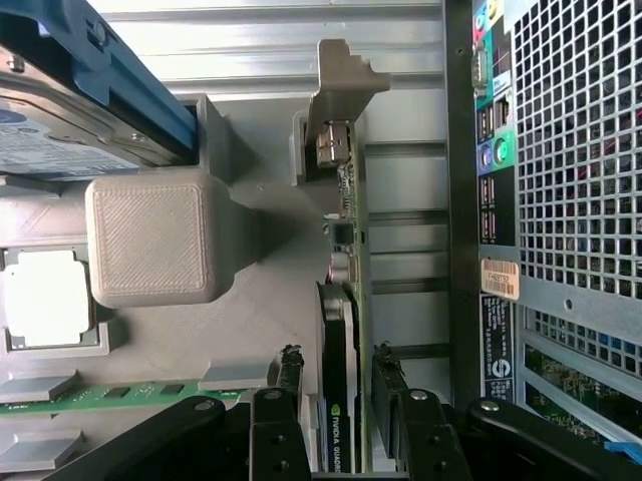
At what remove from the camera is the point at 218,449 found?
0.316ft

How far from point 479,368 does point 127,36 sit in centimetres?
27.4

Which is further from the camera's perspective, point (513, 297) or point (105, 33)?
point (513, 297)

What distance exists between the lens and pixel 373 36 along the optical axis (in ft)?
0.744

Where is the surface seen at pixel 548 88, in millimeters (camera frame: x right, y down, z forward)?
(88, -61, 152)

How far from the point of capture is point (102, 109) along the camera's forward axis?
0.108 metres

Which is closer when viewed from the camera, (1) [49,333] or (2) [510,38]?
(2) [510,38]

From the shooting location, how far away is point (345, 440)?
0.153m

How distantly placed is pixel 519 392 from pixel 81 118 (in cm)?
23.7

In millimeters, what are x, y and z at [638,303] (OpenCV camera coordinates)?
(92, 17, 113)

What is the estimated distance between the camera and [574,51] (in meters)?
0.135

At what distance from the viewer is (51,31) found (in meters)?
0.078

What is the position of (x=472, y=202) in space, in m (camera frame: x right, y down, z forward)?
(0.083, -0.023, 0.214)

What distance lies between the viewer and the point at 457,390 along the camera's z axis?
0.221 meters

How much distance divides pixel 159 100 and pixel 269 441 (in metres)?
0.120

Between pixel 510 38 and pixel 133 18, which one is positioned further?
pixel 133 18

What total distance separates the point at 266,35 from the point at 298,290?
0.147m

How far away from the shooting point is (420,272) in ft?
0.760

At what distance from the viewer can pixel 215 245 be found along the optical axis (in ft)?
0.281

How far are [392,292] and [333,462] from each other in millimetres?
104

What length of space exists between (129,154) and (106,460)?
119 millimetres

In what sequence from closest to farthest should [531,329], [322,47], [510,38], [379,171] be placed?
[322,47] → [510,38] → [531,329] → [379,171]

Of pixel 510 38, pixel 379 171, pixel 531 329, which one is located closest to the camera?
pixel 510 38
